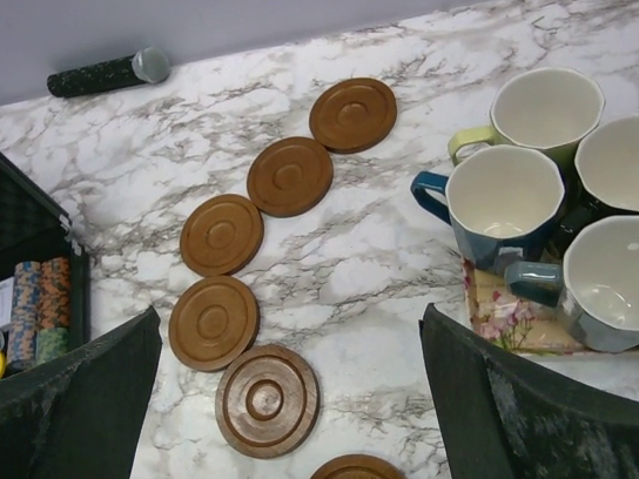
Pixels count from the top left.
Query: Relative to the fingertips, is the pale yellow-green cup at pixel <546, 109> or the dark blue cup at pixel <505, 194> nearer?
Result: I'd say the dark blue cup.
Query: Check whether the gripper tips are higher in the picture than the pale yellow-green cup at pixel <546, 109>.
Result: No.
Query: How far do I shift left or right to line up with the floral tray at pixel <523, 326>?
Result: Roughly 20.1 cm right.
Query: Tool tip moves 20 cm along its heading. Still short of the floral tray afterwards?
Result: No
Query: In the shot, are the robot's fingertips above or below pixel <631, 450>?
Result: The robot's fingertips appear above pixel <631, 450> in the shot.
